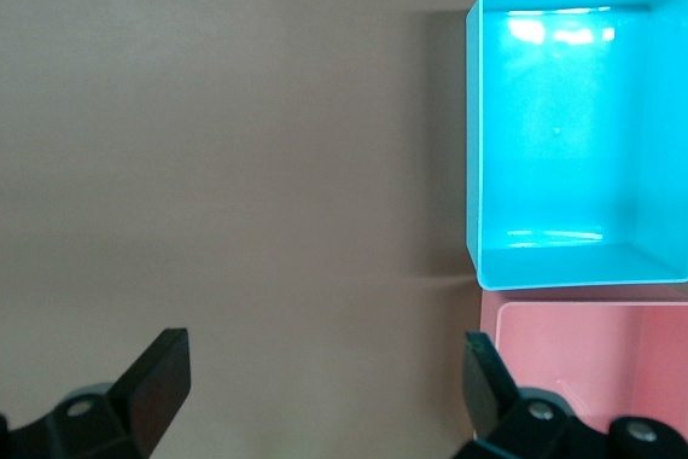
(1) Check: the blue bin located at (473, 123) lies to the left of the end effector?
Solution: no
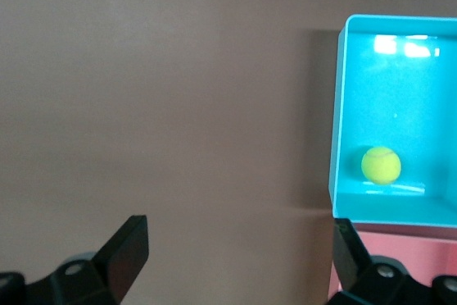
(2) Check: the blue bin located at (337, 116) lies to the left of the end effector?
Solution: no
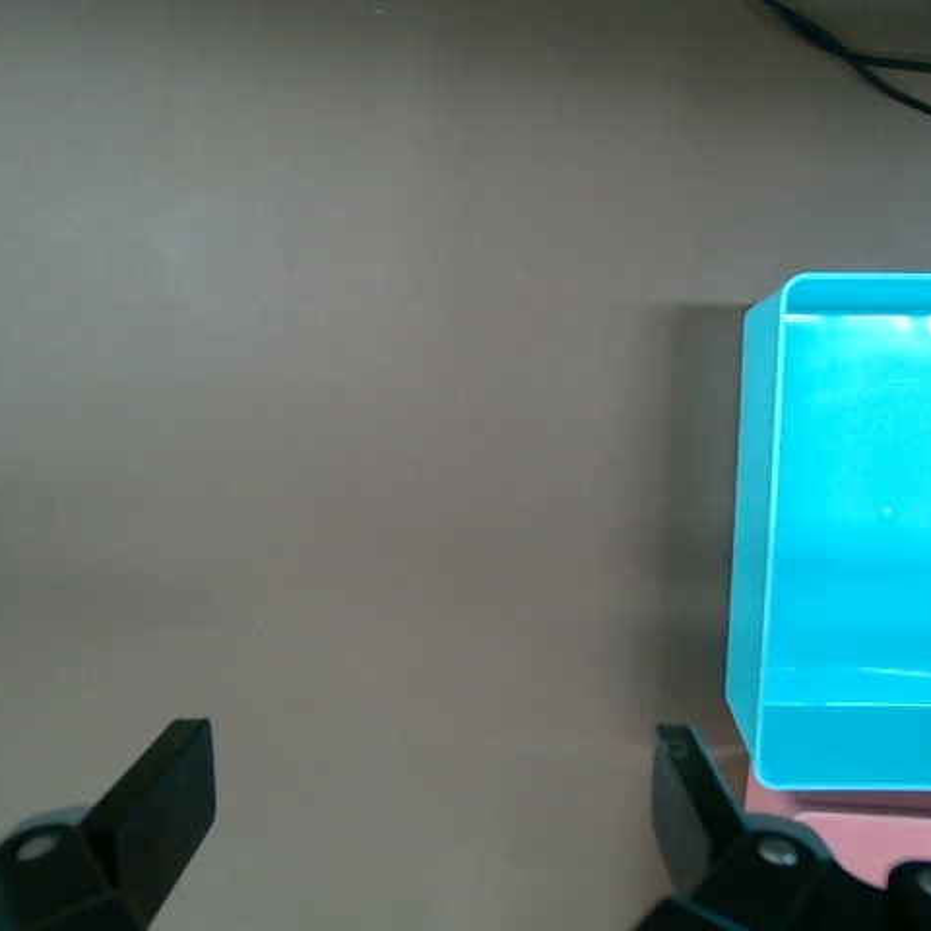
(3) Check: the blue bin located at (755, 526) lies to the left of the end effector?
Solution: no
